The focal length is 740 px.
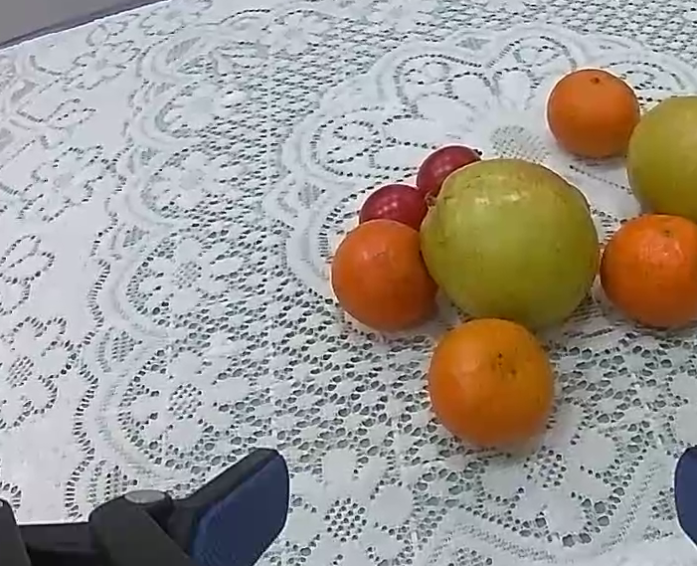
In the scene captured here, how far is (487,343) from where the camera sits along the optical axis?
250 mm

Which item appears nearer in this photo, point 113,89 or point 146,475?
point 146,475

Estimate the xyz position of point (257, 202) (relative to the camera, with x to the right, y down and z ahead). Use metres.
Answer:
(-0.048, -0.041, 0.380)

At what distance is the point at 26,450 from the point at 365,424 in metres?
0.155

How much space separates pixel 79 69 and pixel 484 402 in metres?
0.437

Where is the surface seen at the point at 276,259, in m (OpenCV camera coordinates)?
(-0.034, -0.011, 0.351)

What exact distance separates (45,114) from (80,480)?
0.308 m

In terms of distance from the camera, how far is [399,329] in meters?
0.296

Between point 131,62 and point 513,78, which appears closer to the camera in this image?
point 513,78

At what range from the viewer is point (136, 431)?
29.9cm

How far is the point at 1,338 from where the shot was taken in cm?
35.4

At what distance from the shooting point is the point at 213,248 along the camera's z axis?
36.4 centimetres

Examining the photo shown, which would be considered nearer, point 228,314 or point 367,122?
point 228,314

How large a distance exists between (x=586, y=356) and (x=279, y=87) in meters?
0.267

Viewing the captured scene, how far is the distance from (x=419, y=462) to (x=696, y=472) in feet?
0.498

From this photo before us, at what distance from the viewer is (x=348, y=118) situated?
41.6 cm

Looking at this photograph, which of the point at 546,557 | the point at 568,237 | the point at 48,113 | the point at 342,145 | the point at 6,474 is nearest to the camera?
the point at 546,557

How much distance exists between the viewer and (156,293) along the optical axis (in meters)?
0.351

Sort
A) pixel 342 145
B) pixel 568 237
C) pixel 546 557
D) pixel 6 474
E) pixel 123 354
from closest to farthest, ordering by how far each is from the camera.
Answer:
1. pixel 546 557
2. pixel 568 237
3. pixel 6 474
4. pixel 123 354
5. pixel 342 145

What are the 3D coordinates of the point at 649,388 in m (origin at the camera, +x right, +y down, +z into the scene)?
(0.115, 0.041, 0.266)

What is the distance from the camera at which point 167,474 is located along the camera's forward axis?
11.13 inches

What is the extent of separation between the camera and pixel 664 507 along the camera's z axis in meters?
0.233

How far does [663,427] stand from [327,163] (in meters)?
0.221
